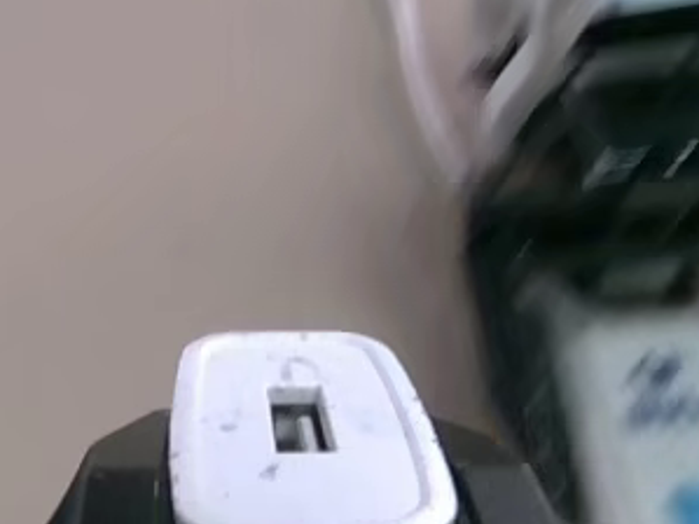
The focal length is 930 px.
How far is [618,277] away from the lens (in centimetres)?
25.1

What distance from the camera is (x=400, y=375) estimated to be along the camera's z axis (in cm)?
8.8

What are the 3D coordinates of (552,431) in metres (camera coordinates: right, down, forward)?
(0.046, 0.039, 0.220)

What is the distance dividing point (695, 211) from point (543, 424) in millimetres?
67

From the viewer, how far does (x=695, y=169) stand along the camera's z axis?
0.232 m

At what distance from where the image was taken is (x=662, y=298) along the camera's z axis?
0.247 meters

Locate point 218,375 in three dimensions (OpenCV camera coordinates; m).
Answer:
(-0.012, 0.011, 0.086)

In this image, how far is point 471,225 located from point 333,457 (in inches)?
7.01

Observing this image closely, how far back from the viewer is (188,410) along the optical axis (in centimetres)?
8.0

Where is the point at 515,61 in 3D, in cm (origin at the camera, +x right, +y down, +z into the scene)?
(4.3, -5.3, 26.6)

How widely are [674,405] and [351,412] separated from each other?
0.521 ft

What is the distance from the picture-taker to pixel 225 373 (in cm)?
8.6

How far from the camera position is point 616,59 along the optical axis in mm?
231

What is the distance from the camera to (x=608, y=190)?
9.28 inches

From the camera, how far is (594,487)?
0.209 m
